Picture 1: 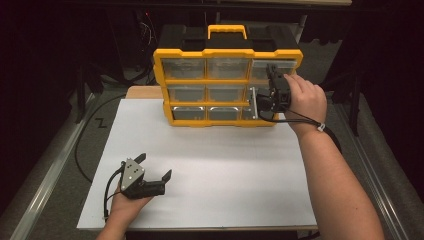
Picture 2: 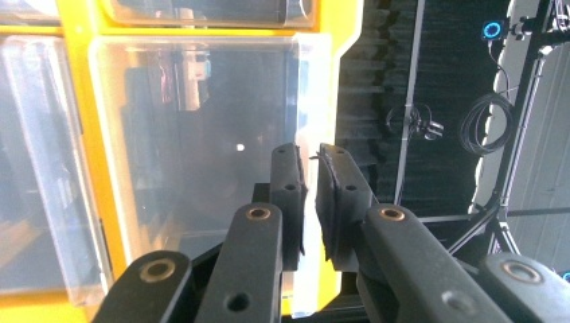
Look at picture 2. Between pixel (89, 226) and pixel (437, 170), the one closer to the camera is pixel (89, 226).
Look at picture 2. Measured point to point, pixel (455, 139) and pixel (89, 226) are 246.4cm apart.
